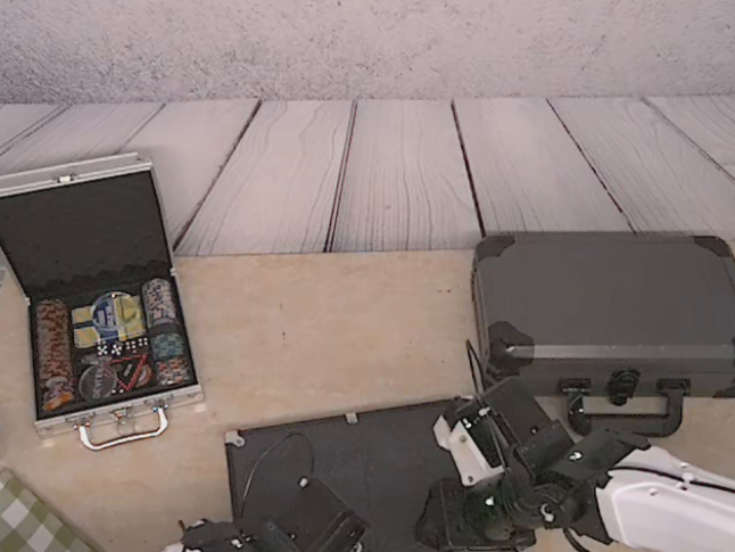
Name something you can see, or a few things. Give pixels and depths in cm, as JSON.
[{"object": "large dark grey poker case", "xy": [626, 327], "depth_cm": 102.6}, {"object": "small silver poker case", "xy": [112, 359], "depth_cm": 110.1}]
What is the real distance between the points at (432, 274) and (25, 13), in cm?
61.7
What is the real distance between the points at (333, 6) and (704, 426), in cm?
66.7
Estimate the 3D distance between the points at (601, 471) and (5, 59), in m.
0.836
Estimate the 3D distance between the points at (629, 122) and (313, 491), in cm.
70.1
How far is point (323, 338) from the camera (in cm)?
114.4
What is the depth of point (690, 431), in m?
1.037
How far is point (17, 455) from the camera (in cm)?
103.3
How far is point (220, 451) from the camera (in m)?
0.973
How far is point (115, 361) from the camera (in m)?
1.100
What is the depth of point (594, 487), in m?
0.625
